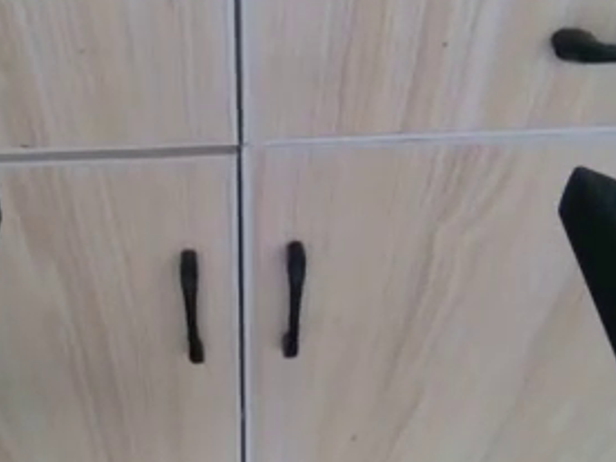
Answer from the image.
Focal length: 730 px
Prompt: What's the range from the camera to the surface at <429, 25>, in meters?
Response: 0.412 meters

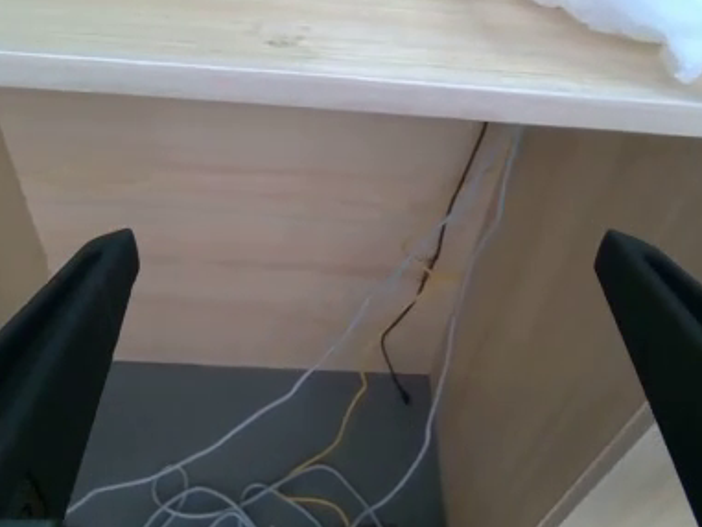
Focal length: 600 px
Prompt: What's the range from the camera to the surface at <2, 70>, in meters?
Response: 0.284 meters

